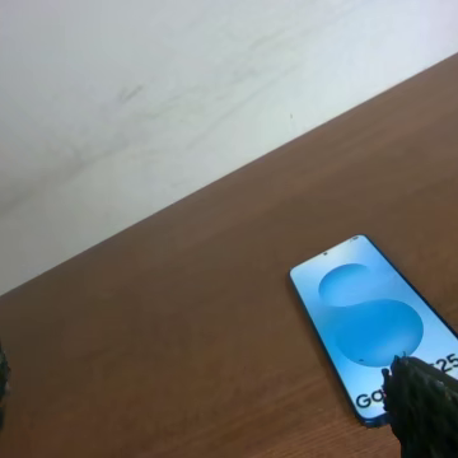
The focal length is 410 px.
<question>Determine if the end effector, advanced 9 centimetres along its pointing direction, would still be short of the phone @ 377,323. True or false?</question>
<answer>true</answer>
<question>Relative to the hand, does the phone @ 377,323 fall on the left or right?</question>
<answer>right</answer>
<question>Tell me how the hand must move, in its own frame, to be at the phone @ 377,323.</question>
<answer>right 11.8 centimetres, then down 10.8 centimetres, then forward 15.3 centimetres</answer>
